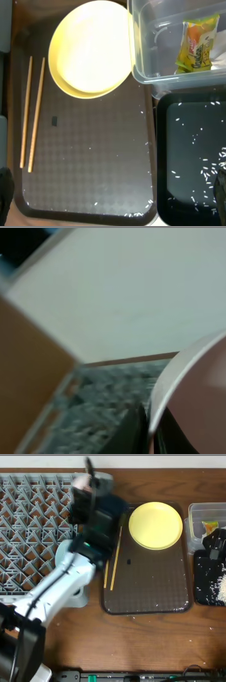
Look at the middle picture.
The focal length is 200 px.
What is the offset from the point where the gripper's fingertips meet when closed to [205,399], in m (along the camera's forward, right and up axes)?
(0.016, 0.038, 0.000)

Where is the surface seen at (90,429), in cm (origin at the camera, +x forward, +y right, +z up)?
(50.5, -5.3, -21.3)

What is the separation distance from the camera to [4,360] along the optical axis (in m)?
0.66

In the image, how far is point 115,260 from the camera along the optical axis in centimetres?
40.2

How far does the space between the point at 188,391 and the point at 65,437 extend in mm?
518

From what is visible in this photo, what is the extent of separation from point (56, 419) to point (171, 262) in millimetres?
463

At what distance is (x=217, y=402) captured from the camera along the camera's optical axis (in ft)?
0.36

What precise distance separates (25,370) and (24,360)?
1.17 inches

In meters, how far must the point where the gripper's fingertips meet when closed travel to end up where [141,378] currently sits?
0.41

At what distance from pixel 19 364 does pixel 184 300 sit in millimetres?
542

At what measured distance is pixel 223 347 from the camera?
0.10m

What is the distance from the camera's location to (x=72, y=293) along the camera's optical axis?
21.06 inches

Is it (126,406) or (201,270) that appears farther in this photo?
(126,406)

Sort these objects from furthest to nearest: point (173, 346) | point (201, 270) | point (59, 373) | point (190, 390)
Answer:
point (59, 373), point (173, 346), point (201, 270), point (190, 390)

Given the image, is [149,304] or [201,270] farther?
[149,304]

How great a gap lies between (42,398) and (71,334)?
0.768 ft

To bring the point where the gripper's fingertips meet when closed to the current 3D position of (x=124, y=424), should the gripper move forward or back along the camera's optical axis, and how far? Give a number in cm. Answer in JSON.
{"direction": "back", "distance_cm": 2.4}

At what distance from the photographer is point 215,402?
4.37 inches

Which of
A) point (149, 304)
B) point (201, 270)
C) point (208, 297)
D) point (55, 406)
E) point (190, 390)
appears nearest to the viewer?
point (190, 390)

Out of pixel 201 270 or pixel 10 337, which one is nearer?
pixel 201 270

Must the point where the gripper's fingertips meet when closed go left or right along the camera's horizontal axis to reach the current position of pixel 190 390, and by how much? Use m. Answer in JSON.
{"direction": "right", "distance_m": 0.027}

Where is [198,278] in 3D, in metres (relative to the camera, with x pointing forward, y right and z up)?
(0.340, 0.149, 0.110)

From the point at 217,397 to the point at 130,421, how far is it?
68mm

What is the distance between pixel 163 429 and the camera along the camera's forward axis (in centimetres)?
6.5

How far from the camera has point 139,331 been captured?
0.52m

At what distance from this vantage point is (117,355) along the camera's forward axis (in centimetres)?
65.9

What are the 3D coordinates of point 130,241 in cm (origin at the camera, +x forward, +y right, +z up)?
(35.7, 3.1, 17.3)
